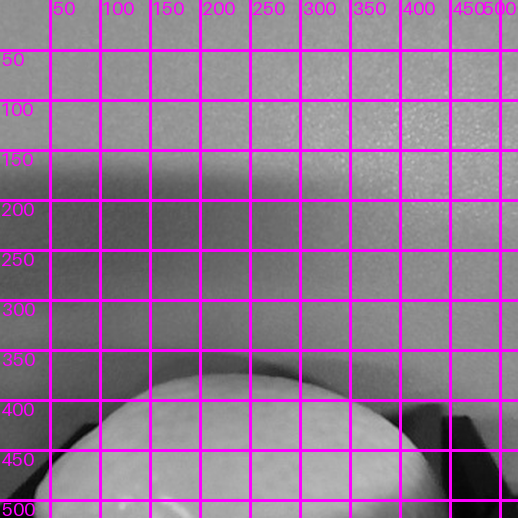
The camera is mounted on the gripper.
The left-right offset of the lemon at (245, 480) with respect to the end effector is 3 mm to the left.
